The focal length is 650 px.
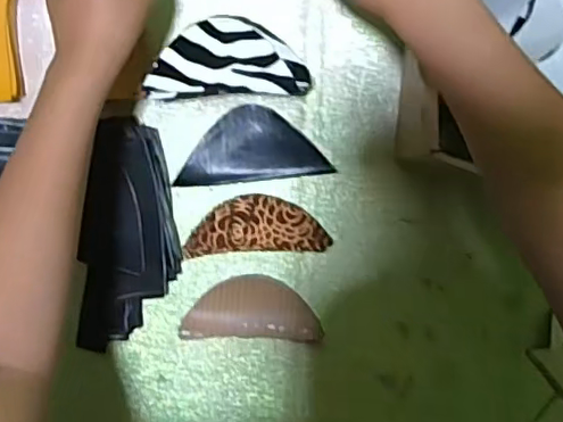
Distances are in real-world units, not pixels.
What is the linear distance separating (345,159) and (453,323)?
0.165 meters

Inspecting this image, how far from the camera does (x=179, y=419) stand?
0.555m

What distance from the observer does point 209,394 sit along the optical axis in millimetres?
557

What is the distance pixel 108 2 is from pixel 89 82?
55mm

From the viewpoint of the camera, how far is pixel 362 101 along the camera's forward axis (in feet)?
1.773

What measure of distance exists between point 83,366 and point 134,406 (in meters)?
0.060

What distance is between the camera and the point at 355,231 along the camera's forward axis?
54.9 centimetres

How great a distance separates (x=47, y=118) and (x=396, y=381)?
1.173ft

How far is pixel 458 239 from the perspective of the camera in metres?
0.544

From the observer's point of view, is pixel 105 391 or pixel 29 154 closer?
pixel 29 154

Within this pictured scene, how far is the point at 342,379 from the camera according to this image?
553mm

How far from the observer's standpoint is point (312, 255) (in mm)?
550

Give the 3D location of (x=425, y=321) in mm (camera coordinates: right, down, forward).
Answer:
(121, 93, 555)

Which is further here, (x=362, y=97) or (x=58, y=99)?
(x=362, y=97)

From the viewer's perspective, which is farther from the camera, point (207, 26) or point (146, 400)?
point (146, 400)

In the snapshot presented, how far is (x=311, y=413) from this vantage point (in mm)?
556

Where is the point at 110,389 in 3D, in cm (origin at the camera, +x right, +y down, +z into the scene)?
(-15.3, 16.0, 56.9)

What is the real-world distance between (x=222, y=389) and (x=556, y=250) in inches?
12.45

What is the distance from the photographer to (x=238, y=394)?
1.829ft

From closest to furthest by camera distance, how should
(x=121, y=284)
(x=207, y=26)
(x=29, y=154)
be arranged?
(x=29, y=154)
(x=207, y=26)
(x=121, y=284)

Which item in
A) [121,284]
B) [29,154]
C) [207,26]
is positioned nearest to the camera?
[29,154]

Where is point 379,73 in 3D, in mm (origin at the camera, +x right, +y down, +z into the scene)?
(79, -113, 537)

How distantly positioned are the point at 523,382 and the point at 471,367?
4.3cm
